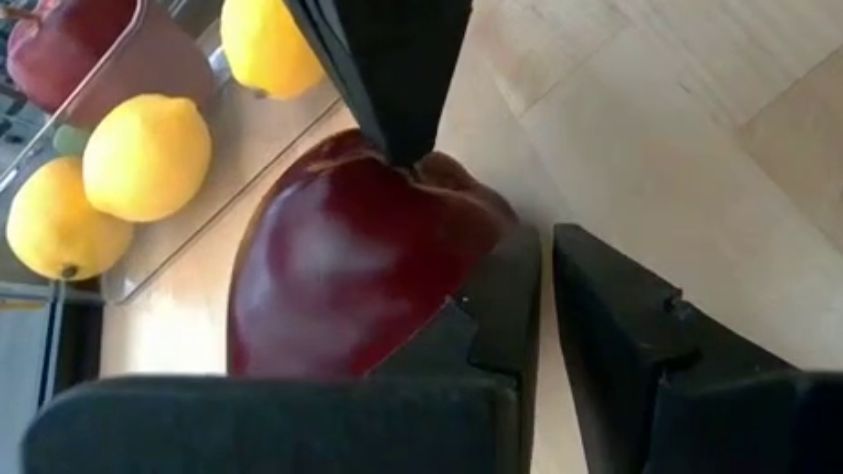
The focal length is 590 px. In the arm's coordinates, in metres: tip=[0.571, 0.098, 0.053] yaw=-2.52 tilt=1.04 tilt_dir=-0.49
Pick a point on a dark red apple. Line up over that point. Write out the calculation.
Dark red apple: pixel (372, 235)
Where the gripper would land: (666, 313)
Error right in the picture ≈ -0.041 m
Error up in the picture ≈ 0.011 m
Picture right, in the arm's axes = (cos(yaw), sin(yaw)) = (cos(-2.52), sin(-2.52)) = (-0.813, -0.582)
Picture up, in the arm's axes = (-sin(yaw), cos(yaw)) = (0.582, -0.813)
Move = error right × picture right + error up × picture up = -0.041 × (-0.813, -0.582) + 0.011 × (0.582, -0.813) = (0.040, 0.015) m
New position = tip + move = (0.571, 0.098) + (0.040, 0.015) = (0.611, 0.113) m
Distance to move = √(0.040² + 0.015²) = 0.043 m
Lined up before the move (within 0.02 m)? 0.043 ≥ 0.02, so no
